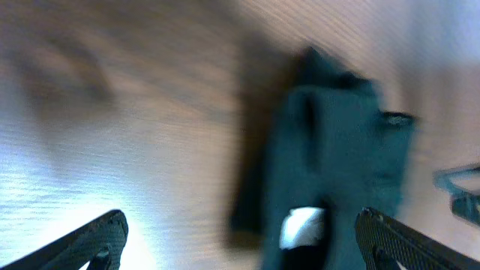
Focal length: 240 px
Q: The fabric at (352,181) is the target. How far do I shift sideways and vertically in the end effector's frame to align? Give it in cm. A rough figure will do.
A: 10 centimetres to the right, 6 centimetres down
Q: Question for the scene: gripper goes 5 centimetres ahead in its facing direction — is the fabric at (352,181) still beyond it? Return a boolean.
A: True
